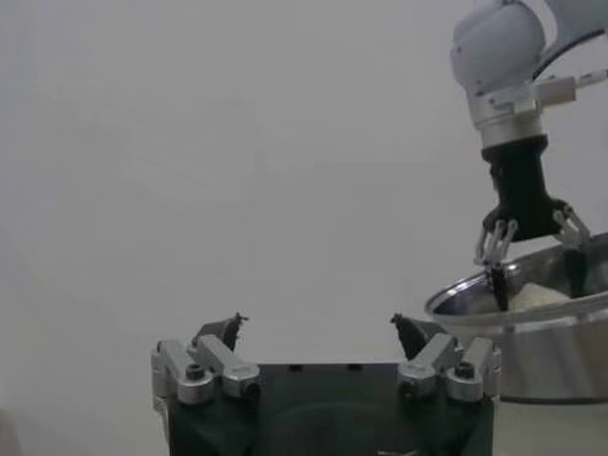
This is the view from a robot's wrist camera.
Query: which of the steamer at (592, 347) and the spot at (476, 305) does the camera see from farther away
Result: spot at (476, 305)
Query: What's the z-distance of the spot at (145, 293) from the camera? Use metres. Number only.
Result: 0.668
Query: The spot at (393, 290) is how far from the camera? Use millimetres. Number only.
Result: 702
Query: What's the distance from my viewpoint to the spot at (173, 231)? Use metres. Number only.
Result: 0.673
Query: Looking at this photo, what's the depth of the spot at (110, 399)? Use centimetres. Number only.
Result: 66.1
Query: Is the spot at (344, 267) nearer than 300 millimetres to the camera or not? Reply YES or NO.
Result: NO
